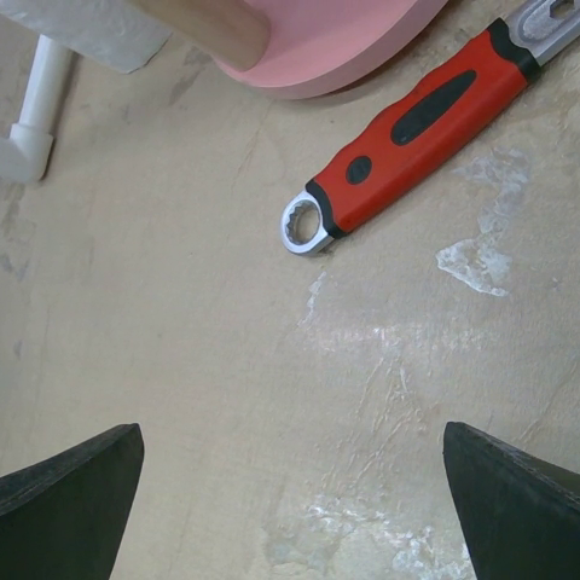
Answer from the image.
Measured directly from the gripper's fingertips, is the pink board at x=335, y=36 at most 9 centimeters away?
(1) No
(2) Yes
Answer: (1) No
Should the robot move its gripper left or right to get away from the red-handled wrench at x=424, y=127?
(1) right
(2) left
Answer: (2) left
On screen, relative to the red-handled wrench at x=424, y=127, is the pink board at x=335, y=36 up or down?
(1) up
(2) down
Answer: (1) up
